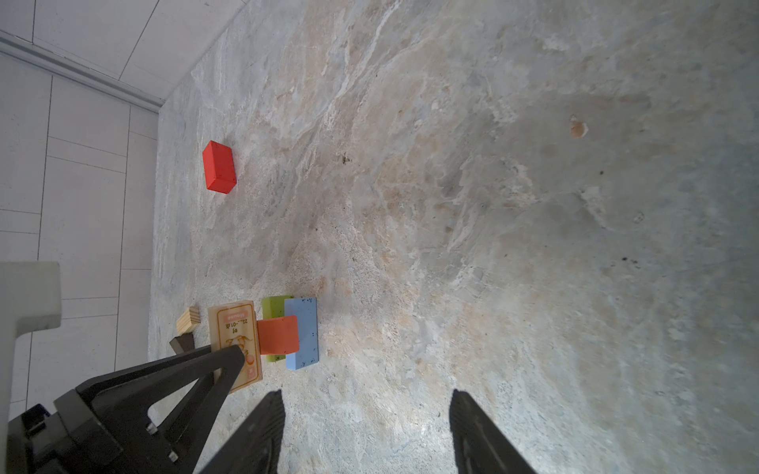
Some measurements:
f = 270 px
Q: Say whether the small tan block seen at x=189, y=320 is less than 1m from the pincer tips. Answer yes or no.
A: yes
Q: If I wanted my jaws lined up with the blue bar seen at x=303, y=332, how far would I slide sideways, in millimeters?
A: left 56
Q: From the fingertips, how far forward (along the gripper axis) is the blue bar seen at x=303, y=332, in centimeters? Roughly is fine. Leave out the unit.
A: 13
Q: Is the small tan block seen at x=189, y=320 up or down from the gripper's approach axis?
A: down
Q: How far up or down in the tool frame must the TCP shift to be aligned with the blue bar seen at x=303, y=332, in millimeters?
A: down 87
